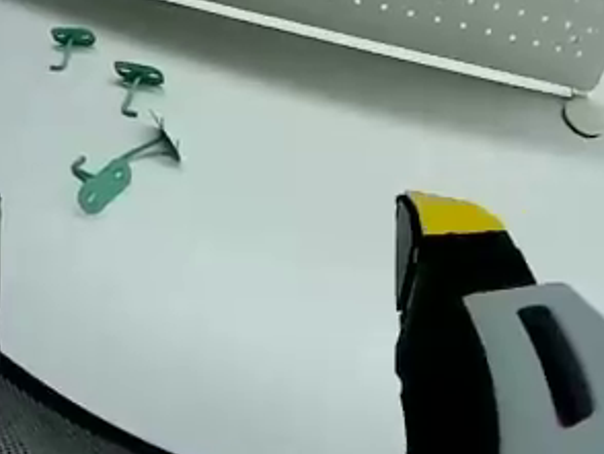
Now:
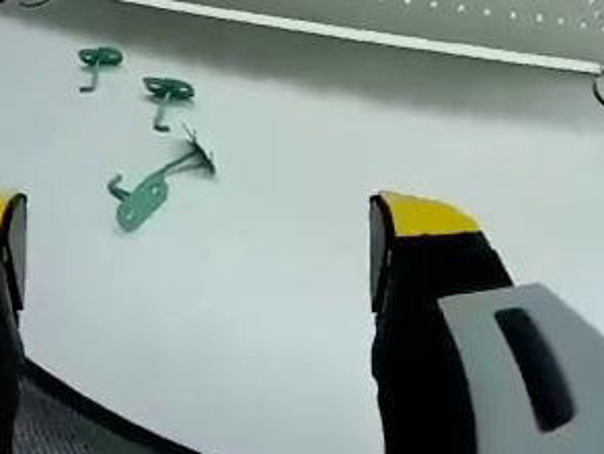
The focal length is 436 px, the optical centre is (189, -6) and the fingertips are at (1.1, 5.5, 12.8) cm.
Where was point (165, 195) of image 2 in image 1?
[128, 180]
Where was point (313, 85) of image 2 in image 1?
[283, 83]
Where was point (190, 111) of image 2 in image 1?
[158, 99]
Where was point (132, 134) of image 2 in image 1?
[100, 117]
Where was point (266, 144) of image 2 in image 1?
[233, 138]
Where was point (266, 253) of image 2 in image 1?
[229, 247]
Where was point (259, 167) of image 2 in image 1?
[228, 160]
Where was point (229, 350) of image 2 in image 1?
[189, 342]
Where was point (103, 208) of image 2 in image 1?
[65, 189]
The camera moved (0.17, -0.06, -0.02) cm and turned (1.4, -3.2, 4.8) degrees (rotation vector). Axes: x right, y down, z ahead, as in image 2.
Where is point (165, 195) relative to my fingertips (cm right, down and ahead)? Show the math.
Match in image 1: (128, 180)
Lens distortion: too large to triangulate
Estimated depth: about 27.3 cm
Right of the camera: about -1.6 cm
Down from the camera: about 13.6 cm
Offset = (right, down, depth) - fingertips = (-1.6, 13.6, 27.3) - (1.1, 5.5, 12.8) = (-2.7, 8.1, 14.5) cm
Is that point where the fingertips would close? no
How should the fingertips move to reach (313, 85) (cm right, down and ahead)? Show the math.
Match in image 1: (283, 83)
Lens distortion: small
Without the rotation = (283, 83) rotated by (-1.4, 3.2, -4.8) degrees = (317, 86)
Disparity in x = 317 - 313 = 4 px, too small to triangulate
Estimated depth: about 35.5 cm
Right of the camera: about 10.6 cm
Down from the camera: about 7.7 cm
Offset = (right, down, depth) - fingertips = (10.6, 7.7, 35.5) - (1.1, 5.5, 12.8) = (9.5, 2.2, 22.7) cm
Is that point where the fingertips would close? no
